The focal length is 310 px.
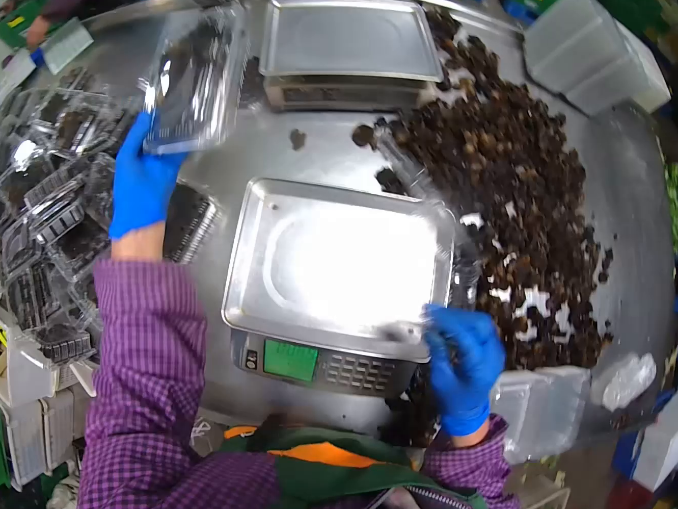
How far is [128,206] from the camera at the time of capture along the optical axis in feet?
0.911

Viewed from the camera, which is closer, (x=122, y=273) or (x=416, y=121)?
(x=122, y=273)

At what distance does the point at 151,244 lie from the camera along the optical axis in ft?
0.982

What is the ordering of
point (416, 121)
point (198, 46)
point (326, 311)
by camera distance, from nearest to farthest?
point (198, 46)
point (326, 311)
point (416, 121)

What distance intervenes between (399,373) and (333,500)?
1.007 ft

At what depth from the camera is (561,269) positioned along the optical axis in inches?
21.99

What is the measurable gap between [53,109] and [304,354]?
34.59 inches

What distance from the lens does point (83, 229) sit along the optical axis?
49.5 cm

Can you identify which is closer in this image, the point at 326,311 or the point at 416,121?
the point at 326,311

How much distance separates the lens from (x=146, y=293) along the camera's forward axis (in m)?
0.277

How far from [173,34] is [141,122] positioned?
0.145m

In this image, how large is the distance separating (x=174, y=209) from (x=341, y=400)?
48.0 cm

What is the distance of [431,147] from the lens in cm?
57.7

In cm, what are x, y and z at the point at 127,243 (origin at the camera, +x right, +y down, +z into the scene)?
(-22.5, -1.3, 28.0)

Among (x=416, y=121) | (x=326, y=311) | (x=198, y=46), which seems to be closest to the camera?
(x=198, y=46)

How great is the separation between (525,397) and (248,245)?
570mm

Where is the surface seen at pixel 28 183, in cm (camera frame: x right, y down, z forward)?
(-71.9, -17.7, 44.6)

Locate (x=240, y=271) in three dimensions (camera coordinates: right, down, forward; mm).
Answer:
(-149, 26, 455)

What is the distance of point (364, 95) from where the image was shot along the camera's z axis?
553 millimetres

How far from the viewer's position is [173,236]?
51.5cm

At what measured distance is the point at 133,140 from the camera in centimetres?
27.1

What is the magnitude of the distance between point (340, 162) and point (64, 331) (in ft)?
2.345
